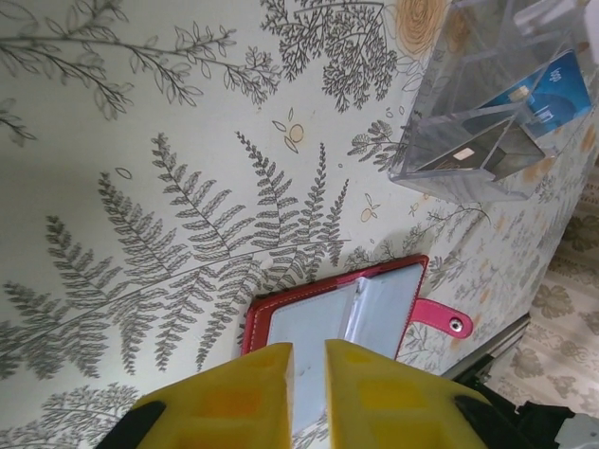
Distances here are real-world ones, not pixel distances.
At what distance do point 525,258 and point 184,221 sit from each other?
20.44 inches

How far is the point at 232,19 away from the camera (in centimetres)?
11.5

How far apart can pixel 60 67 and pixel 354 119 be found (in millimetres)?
116

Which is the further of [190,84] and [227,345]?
[227,345]

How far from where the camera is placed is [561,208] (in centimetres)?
54.9

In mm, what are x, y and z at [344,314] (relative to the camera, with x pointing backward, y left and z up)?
(-209, -26, -51)

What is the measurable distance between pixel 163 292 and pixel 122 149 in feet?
0.177

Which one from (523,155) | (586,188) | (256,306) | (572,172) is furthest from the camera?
(586,188)

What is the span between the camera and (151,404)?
6.3 cm

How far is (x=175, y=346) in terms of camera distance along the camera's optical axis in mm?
147

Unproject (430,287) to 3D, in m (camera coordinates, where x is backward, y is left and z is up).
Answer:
(-0.308, -0.110, -0.053)

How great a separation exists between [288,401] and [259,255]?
8.5 cm

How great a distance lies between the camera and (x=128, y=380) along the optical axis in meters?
0.138

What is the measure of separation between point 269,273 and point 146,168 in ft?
0.248

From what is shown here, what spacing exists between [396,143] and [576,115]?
125 mm

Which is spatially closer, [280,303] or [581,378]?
[280,303]

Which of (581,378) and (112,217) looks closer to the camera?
(112,217)

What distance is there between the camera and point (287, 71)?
0.446 ft

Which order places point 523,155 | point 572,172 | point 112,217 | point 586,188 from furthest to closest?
point 586,188 → point 572,172 → point 523,155 → point 112,217

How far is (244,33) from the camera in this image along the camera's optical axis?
119 millimetres

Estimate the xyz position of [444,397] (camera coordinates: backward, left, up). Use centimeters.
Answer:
(-6.2, -2.5, -3.0)

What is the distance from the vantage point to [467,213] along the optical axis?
0.303m

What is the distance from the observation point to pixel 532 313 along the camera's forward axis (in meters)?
0.722
